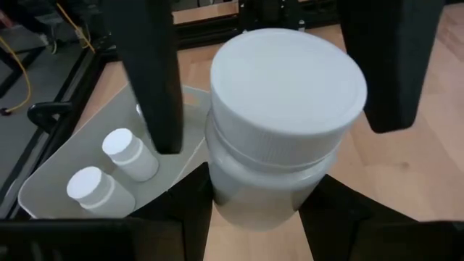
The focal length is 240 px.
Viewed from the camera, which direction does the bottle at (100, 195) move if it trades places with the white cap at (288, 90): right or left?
right

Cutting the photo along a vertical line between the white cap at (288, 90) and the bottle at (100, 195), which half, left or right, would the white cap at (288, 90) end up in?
right

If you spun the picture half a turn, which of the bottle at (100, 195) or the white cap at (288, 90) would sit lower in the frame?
the white cap

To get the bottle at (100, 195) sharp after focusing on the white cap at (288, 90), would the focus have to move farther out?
yes

